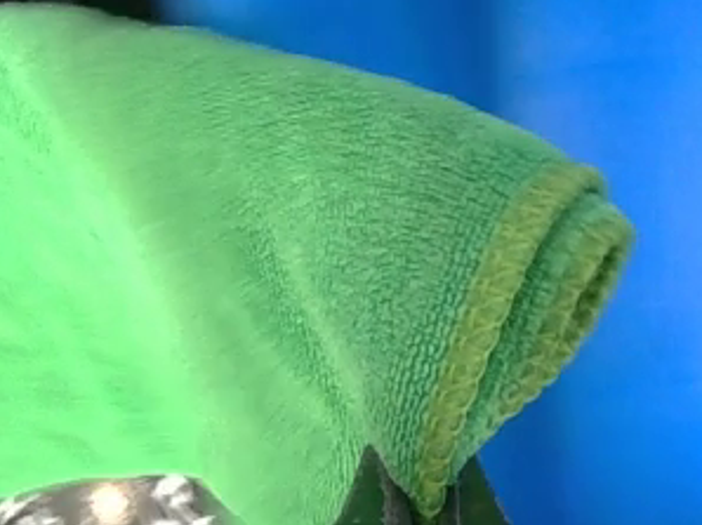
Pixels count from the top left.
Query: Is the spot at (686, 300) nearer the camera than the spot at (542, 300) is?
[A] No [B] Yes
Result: A
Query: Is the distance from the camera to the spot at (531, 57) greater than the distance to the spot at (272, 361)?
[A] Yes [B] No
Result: A
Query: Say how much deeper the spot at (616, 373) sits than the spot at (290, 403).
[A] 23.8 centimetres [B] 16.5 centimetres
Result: B
